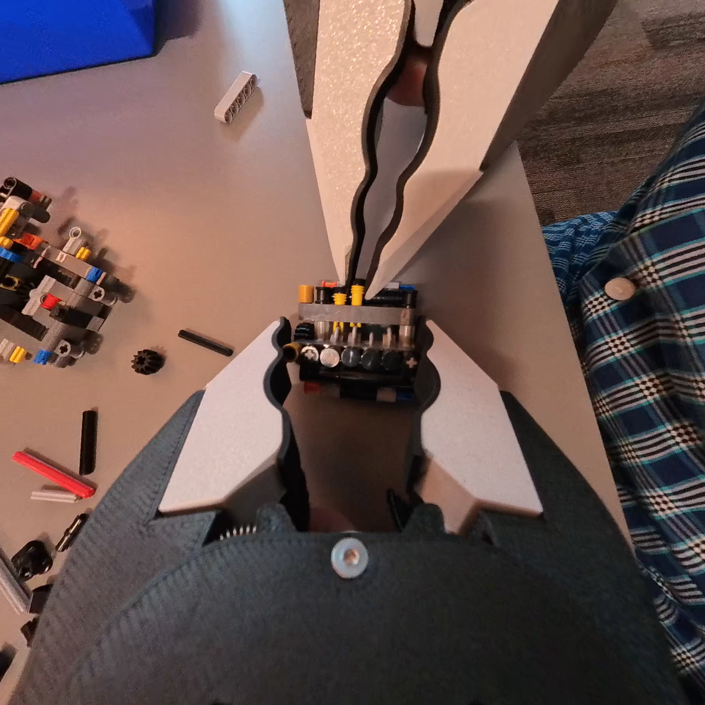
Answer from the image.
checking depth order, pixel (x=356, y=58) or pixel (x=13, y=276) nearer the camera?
pixel (x=356, y=58)
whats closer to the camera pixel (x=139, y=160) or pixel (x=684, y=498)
pixel (x=684, y=498)
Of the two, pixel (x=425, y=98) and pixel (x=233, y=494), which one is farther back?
pixel (x=425, y=98)
